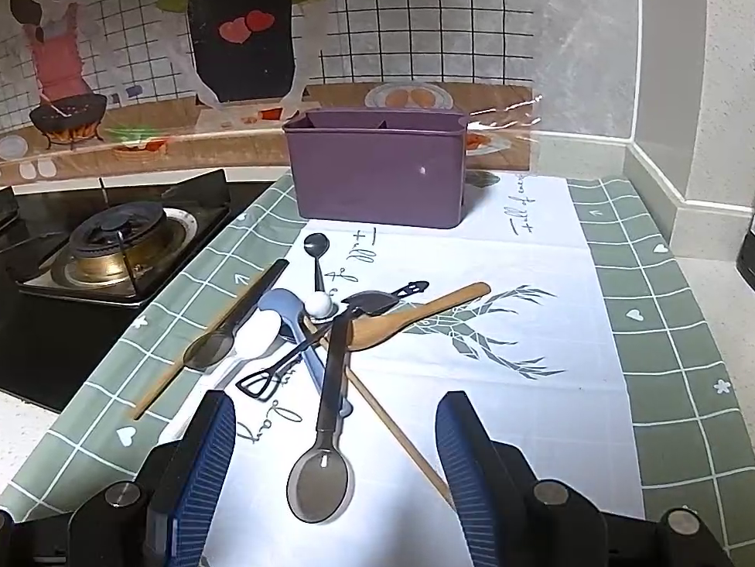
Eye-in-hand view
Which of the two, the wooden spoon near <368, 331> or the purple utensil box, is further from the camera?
purple utensil box
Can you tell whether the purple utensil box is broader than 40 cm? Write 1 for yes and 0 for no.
0
